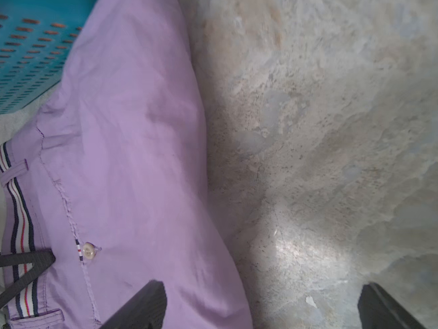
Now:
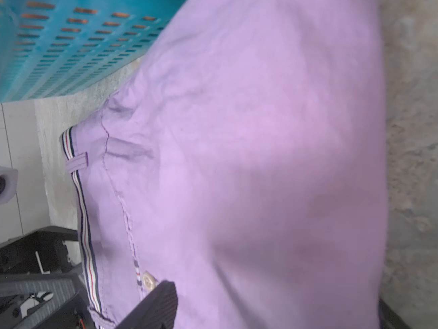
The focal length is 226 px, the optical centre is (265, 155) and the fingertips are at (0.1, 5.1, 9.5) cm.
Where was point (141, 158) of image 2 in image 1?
[71, 140]
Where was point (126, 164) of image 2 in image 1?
[59, 149]
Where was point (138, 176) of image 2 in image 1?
[70, 154]
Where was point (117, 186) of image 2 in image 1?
[54, 175]
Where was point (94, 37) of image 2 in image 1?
[37, 44]
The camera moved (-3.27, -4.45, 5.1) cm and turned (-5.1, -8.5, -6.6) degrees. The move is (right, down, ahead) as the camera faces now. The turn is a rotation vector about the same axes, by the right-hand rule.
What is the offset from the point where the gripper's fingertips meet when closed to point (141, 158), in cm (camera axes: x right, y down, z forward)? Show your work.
Same point in image 1: (71, 140)
Lens distortion: small
Without the rotation = (71, 140) rotated by (5.1, 8.5, 6.6) degrees = (125, 104)
Shift in y = 104 - 158 = -54 px
Pixels from centre = 104 - 155 = -51 px
Depth = (focal length · move down - pixels from centre · move ahead) / shift = (226 · (-4.45) - (-51) · 5.1) / (-54) = (-1005.7 - (-260.1)) / (-54) = -745.6 / (-54) = 13.8 cm
Right of the camera = (x - centre x) · depth / focal length = (141 - 265) · 13.8 / 226 = -7.6 cm
Down from the camera = (y - centre y) · depth / focal length = (158 - 155) · 13.8 / 226 = 0.2 cm
From the fingertips = (right, down, depth) - fingertips = (-7.6, 0.2, 13.8) - (0.1, 5.1, 9.5) = (-7.7, -4.9, 4.3) cm
Between the fingers? no
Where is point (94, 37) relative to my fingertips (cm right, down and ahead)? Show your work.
Same point in image 1: (37, 44)
Lens distortion: small, but non-square pixels can throw off triangulation
Depth ≈ 10.0 cm
Right of the camera ≈ -7.6 cm
Down from the camera ≈ -4.9 cm
From the fingertips = (right, down, depth) - fingertips = (-7.6, -4.9, 10.0) - (0.1, 5.1, 9.5) = (-7.7, -10.0, 0.5) cm
Between the fingers? no
